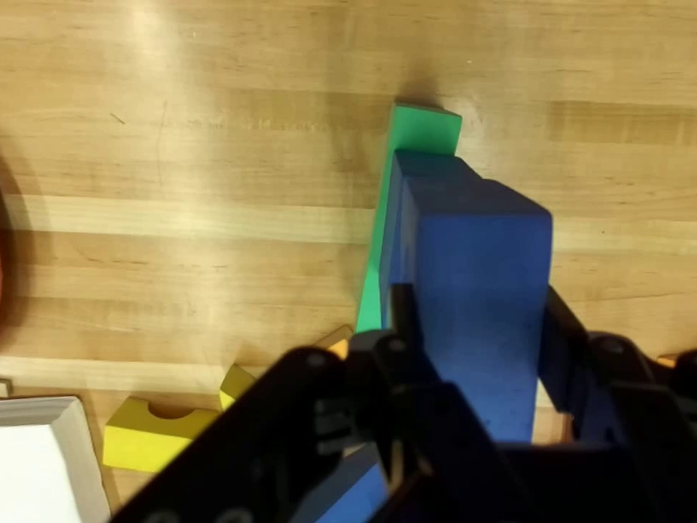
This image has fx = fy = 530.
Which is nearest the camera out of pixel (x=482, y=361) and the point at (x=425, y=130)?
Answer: pixel (x=482, y=361)
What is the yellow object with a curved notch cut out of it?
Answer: It is a yellow arch-shaped toy block.
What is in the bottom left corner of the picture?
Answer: A white, box-like object
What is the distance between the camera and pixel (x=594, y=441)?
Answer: 10.9 centimeters
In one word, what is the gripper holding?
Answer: Block
